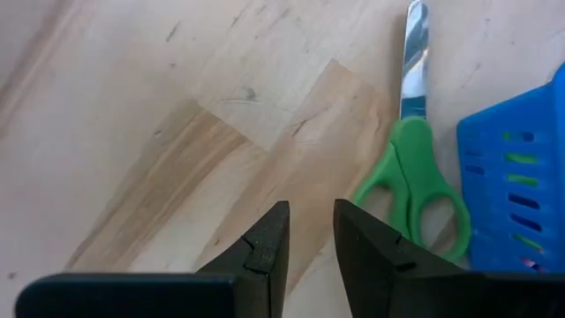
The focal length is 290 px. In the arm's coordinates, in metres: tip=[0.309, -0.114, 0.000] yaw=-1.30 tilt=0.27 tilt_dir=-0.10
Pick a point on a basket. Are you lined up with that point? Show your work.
Basket: pixel (522, 177)
Where the gripper would land: (304, 202)
Error right in the image ≈ 0.063 m
Error up in the image ≈ 0.016 m
Image right, in the arm's axes = (cos(yaw), sin(yaw)) = (cos(-1.30), sin(-1.30)) = (0.267, -0.964)
Image up, in the arm's axes = (-sin(yaw), cos(yaw)) = (0.964, 0.267)
Move = error right × image right + error up × image up = 0.063 × (0.267, -0.964) + 0.016 × (0.964, 0.267) = (0.032, -0.056) m
Target = tip + move = (0.309, -0.114) + (0.032, -0.056) = (0.341, -0.170) m
Distance to move = √(0.032² + (-0.056)²) = 0.064 m
Lined up (within 0.02 m)? 0.064 ≥ 0.02, so no
